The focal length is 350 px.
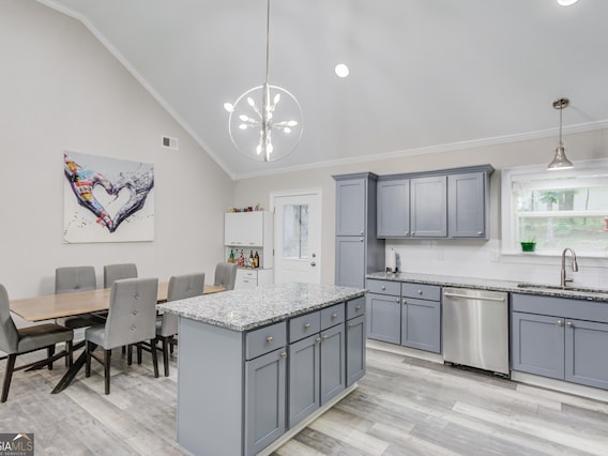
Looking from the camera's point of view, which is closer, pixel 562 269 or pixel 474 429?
pixel 474 429

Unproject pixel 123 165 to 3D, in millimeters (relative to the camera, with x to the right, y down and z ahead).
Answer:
(-2527, -879, 4927)

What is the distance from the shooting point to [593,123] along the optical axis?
3421 mm

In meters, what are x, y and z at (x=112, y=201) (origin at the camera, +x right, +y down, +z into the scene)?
(-2.62, -0.36, 4.83)

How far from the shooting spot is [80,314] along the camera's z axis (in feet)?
9.78

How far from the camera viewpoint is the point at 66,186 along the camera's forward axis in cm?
441

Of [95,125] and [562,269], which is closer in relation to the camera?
[562,269]

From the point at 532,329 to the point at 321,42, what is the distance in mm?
3511

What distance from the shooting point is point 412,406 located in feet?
9.35

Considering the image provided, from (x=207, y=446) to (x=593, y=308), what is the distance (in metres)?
3.22

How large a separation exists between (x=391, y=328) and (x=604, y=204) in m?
2.51

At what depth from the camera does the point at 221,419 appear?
6.67ft

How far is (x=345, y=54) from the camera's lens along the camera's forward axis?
367 cm

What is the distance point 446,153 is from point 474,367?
2.49 meters

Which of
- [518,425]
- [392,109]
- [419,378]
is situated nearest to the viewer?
[518,425]

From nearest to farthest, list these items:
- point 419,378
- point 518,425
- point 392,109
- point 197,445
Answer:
1. point 197,445
2. point 518,425
3. point 419,378
4. point 392,109

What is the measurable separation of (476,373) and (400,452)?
172 centimetres

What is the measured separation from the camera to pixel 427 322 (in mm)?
3811

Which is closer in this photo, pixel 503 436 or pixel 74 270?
pixel 503 436

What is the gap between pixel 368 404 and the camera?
288cm

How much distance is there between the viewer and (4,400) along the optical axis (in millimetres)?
2859

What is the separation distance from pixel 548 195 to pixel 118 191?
535cm

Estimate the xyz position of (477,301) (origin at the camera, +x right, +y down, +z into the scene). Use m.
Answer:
(1.75, 0.74, 3.49)
